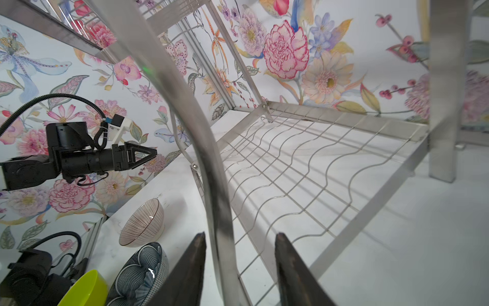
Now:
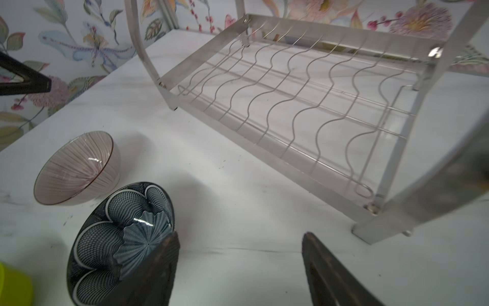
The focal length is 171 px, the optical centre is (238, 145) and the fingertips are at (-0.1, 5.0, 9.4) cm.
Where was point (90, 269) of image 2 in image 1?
[120, 295]
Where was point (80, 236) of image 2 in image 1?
[122, 271]
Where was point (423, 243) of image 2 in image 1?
out of view
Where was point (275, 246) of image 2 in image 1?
out of view
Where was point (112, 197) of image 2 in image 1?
[142, 249]
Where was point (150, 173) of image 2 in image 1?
[176, 232]
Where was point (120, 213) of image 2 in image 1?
[146, 261]
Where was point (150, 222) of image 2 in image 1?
[155, 274]
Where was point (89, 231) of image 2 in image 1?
[127, 269]
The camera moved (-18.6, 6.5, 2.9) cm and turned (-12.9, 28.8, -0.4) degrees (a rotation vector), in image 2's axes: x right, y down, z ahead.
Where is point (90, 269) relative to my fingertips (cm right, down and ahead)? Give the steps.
Match in image 1: (120, 295)
Lens distortion: small
Without the rotation = (120, 295) rotated by (12.9, -28.8, 0.4) degrees = (-36, 308)
Disparity in x = -36 - 90 = -126 px
Pixels from centre = -36 - 238 = -274 px
Depth = (focal length * move right - pixels from centre * move ahead) / disparity = (171 * (-18.6) - (-274) * 2.9) / (-126) = (-3180.6 - (-794.6)) / (-126) = -2386 / (-126) = 18.9 cm
Right of the camera ≈ -16.4 cm
Down from the camera ≈ 13.0 cm
Offset = (right, down, depth) - fingertips = (-16.4, 13.0, 18.9) - (-0.1, 5.0, 9.4) = (-16.3, 8.0, 9.5) cm
Between the fingers? no
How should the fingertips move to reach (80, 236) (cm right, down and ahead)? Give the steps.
Match in image 1: (122, 271)
Lens distortion: small
Without the rotation = (122, 271) rotated by (12.9, -28.8, 0.4) degrees = (-41, 279)
Disparity in x = -41 - 80 = -121 px
Pixels from centre = -41 - 238 = -279 px
Depth = (focal length * move right - pixels from centre * move ahead) / disparity = (171 * (-18.6) - (-279) * 2.9) / (-121) = (-3180.6 - (-809.1)) / (-121) = -2371.5 / (-121) = 19.6 cm
Right of the camera ≈ -18.1 cm
Down from the camera ≈ 9.9 cm
Offset = (right, down, depth) - fingertips = (-18.1, 9.9, 19.6) - (-0.1, 5.0, 9.4) = (-18.0, 4.9, 10.2) cm
Between the fingers? no
